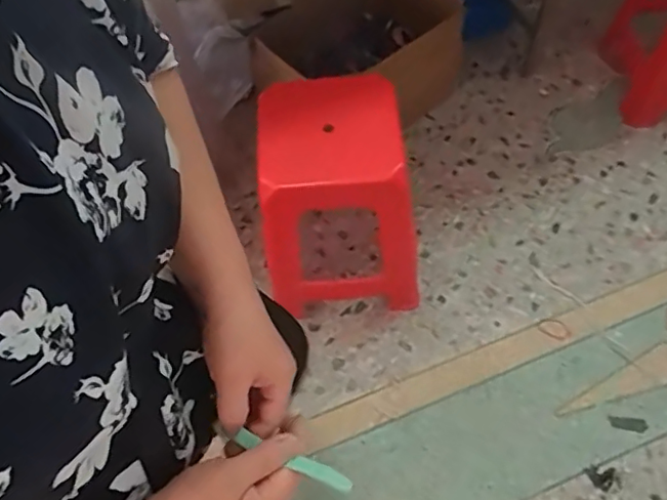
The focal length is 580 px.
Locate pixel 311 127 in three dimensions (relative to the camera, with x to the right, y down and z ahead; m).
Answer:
(-0.041, -0.231, 1.094)

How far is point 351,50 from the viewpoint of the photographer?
1.705m

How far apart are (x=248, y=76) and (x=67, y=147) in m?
1.317

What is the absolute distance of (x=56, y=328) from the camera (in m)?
0.268

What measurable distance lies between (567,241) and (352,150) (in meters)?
0.689

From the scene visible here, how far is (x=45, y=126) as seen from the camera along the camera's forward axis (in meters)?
0.255

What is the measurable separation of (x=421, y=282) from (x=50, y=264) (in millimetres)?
1232

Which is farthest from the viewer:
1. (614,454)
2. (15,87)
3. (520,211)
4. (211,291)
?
(520,211)

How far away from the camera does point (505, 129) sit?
1653 mm

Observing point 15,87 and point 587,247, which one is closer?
point 15,87

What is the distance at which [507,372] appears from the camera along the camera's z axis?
4.303 ft

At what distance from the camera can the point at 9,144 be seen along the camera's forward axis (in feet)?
0.767

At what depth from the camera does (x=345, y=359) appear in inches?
53.06

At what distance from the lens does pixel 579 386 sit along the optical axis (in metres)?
1.282

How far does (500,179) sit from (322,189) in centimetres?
71.2

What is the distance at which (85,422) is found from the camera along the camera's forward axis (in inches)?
11.46

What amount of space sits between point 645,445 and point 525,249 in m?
0.513

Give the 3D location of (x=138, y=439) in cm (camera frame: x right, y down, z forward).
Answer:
(-13.7, 13.3, 40.9)

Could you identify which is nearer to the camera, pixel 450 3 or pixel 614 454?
pixel 614 454

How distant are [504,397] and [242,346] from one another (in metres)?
0.991

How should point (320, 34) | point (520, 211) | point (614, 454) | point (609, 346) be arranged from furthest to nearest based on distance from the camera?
point (320, 34) > point (520, 211) > point (609, 346) > point (614, 454)

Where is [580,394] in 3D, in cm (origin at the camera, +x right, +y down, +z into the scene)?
(54.2, 31.8, 127.4)

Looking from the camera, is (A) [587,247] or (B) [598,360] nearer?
(B) [598,360]
